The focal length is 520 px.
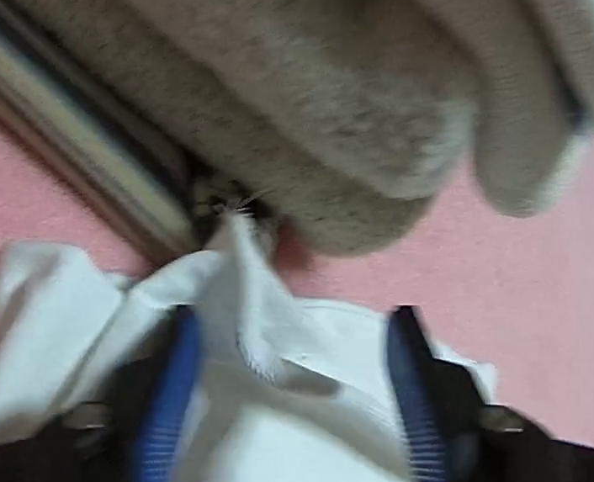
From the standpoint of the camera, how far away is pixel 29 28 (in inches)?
3.87

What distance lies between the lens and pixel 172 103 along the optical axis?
0.370 feet

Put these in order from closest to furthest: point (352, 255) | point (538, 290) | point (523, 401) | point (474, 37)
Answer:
1. point (474, 37)
2. point (352, 255)
3. point (523, 401)
4. point (538, 290)

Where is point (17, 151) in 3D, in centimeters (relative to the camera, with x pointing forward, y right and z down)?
(11.1, -6.8, -2.0)

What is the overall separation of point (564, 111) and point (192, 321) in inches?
3.49

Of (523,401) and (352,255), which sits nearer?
(352,255)

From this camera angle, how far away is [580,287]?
1.265 feet

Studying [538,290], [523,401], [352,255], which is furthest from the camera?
[538,290]

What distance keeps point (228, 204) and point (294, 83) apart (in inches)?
1.70

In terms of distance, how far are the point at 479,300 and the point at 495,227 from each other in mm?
56

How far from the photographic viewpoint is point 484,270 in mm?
266

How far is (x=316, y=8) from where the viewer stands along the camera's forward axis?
86 millimetres

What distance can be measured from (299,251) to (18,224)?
92 millimetres

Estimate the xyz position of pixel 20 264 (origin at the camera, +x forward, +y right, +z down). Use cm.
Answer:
(10.4, -6.1, 0.6)

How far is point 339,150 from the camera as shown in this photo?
0.11 metres

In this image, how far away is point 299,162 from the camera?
12.4 centimetres

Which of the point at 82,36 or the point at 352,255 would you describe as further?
the point at 352,255

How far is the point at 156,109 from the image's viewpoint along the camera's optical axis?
0.374 ft

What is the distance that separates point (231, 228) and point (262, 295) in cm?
1.8

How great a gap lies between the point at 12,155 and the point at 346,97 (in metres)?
0.08

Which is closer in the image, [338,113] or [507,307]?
[338,113]

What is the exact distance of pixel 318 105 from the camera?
0.10 meters

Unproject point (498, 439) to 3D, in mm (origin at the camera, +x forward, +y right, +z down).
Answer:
(72, 31, 31)
